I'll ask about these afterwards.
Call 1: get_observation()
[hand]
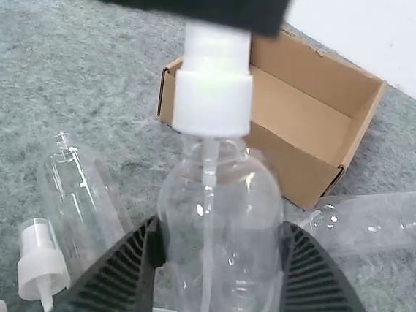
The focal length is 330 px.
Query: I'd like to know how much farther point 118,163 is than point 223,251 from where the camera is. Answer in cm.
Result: ~12.2 cm
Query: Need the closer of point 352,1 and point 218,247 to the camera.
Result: point 218,247
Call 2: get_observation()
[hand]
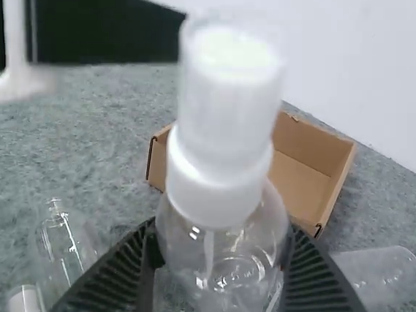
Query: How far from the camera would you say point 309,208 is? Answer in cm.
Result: ~32.0 cm
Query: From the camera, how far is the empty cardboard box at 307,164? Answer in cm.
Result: ~37.4 cm
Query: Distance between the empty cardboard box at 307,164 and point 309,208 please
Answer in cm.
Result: ~6.9 cm
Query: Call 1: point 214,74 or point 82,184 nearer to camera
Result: point 214,74
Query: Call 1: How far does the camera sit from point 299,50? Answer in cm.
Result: ~33.6 cm
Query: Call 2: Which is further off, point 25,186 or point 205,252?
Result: point 25,186
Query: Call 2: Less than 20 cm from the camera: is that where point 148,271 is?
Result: yes
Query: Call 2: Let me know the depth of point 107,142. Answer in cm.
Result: ~33.2 cm
